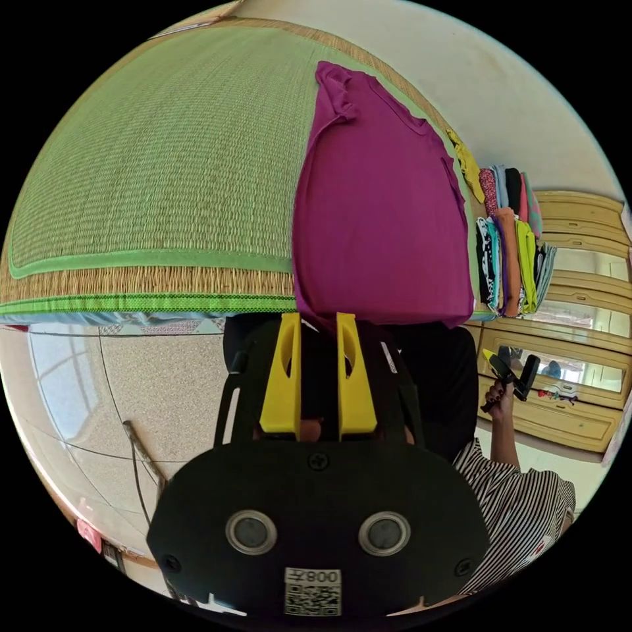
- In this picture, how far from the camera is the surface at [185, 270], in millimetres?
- about 141 millimetres
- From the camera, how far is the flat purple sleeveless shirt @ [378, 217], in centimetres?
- about 24.6 centimetres
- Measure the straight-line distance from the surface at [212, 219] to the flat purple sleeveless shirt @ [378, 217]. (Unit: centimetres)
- about 22.5 centimetres
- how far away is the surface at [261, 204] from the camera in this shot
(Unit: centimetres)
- about 16.9 centimetres
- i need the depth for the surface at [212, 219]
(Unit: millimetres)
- about 146 millimetres
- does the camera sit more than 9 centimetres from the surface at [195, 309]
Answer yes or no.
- yes
